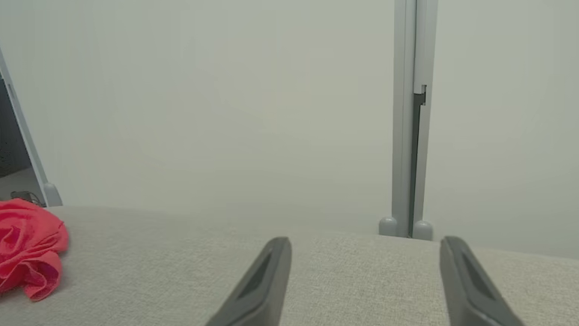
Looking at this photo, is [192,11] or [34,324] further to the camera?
[192,11]

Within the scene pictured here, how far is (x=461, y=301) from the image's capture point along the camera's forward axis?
7.6 cm

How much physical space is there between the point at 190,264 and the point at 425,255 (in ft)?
0.780

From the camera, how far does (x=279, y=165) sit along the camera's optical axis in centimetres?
79.9

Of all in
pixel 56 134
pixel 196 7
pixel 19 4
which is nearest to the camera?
pixel 196 7

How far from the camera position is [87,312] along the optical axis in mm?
317

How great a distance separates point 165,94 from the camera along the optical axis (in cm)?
86.3

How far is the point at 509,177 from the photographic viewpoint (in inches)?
23.60

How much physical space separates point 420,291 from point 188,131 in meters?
0.682

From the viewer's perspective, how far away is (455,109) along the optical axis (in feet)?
2.006

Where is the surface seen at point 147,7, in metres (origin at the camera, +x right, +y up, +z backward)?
(-0.267, 0.294, -0.813)

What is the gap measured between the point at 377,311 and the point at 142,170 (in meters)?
0.811

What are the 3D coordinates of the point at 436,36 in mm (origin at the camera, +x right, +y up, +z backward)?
(236, 205, -595)

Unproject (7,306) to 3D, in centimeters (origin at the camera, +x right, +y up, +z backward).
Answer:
(-23.8, -12.2, -34.0)

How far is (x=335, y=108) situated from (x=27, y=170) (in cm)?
205.6

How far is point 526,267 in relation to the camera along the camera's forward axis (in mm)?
321

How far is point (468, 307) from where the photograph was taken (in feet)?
0.235

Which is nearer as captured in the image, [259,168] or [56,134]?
[259,168]

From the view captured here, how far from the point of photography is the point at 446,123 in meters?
0.625

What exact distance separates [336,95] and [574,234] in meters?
0.503

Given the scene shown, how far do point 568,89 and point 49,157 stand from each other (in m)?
1.195

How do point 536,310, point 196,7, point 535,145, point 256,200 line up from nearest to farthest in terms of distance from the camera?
point 536,310
point 535,145
point 196,7
point 256,200

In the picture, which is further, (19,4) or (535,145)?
(19,4)
